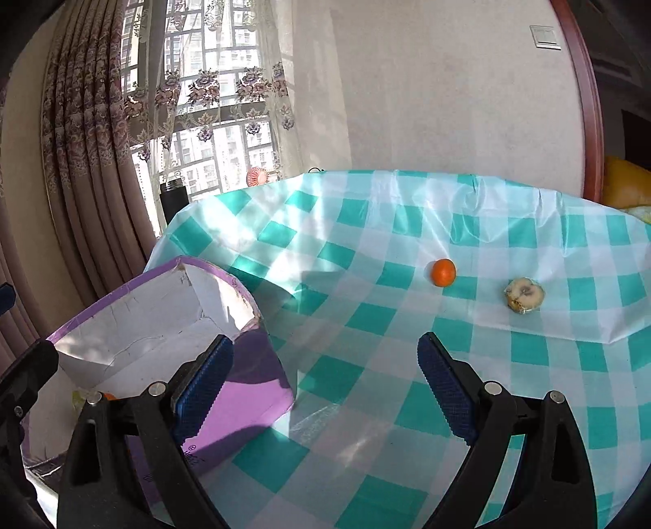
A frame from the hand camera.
Which one is closer up, point (250,266) or the pale cut fruit near (523,294)? That would be the pale cut fruit near (523,294).
The pale cut fruit near (523,294) and the green-and-white checked cloth near (366,325): distance? Around 9.5 inches.
dist point (277,316) to point (353,243)? I'd say 7.8 inches.
Is point (535,339) farther from the camera than point (277,316)? Return a boolean. False
